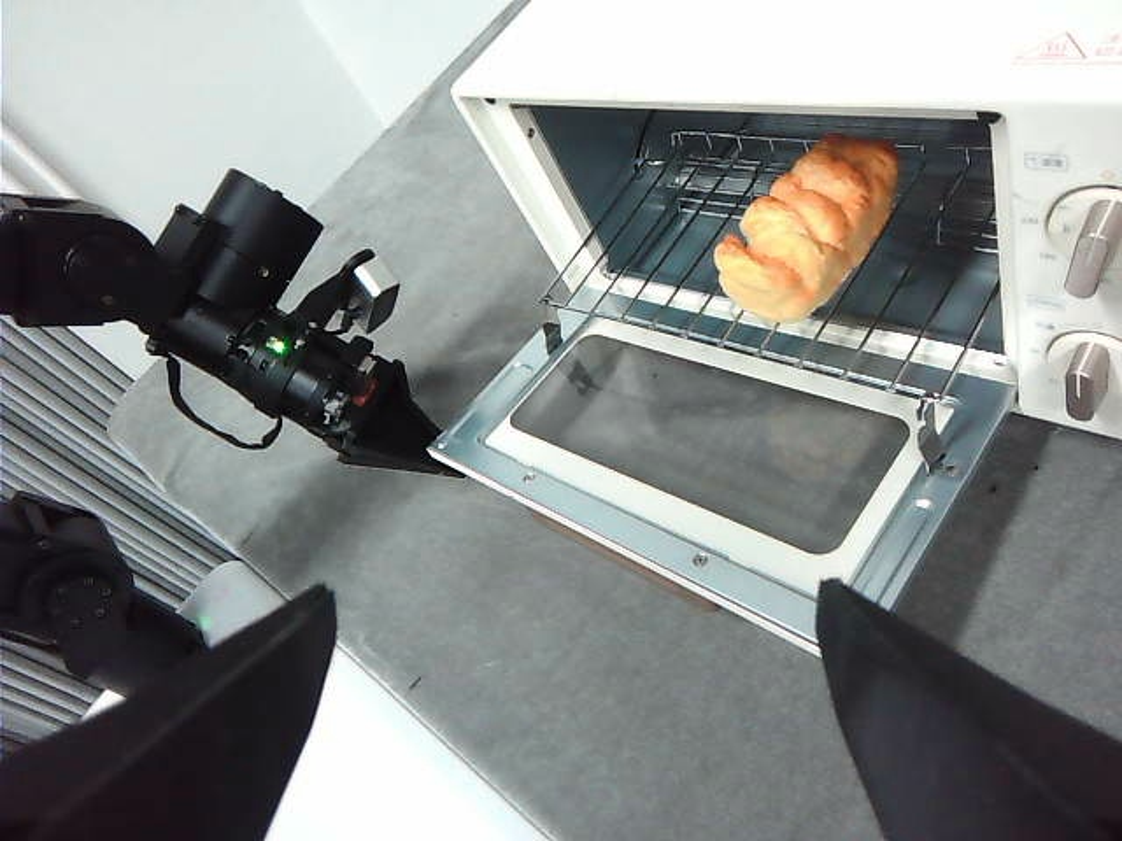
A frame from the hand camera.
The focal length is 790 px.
0.03 m of clearance, enough for the bread at x=824, y=214? Write 1 for yes and 0 for no.
0
I need the length of the bread at x=824, y=214. Give it in metres. Leave out the unit.
0.11
What distance separates the bread at x=824, y=214 from the camera? Give it in metres. Leave out the unit.
0.38
Give the depth of the oven at x=754, y=459 relative to the camera. Give it in metres. Leave out the unit.
0.46
